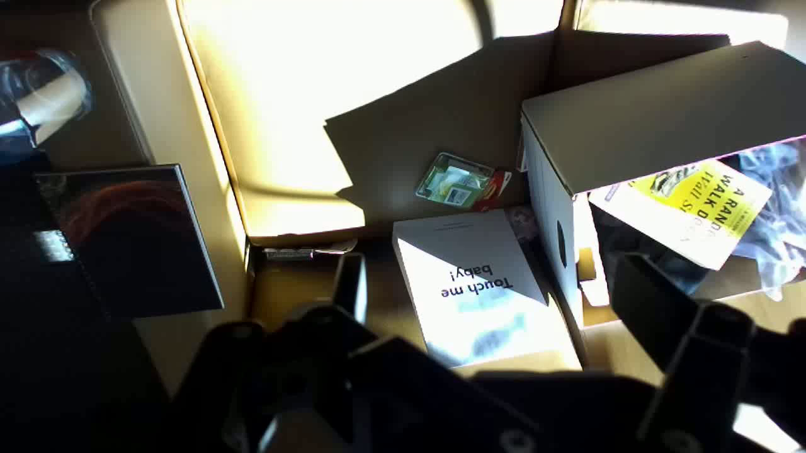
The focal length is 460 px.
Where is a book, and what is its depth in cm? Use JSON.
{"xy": [488, 318], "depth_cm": 78.5}
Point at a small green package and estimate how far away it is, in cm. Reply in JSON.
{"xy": [454, 183], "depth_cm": 86.5}
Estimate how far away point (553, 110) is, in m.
0.739
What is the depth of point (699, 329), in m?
0.111
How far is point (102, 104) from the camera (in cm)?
50.4
